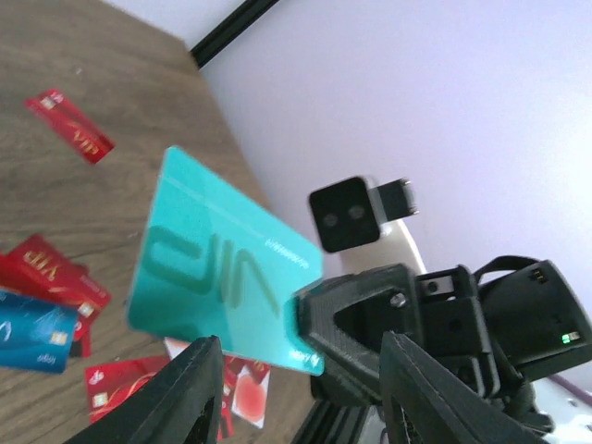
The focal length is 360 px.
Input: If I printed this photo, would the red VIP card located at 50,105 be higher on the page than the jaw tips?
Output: Yep.
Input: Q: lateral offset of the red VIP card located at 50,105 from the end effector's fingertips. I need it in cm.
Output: Left: 27.1 cm.
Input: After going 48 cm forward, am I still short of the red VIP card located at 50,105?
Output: Nope.
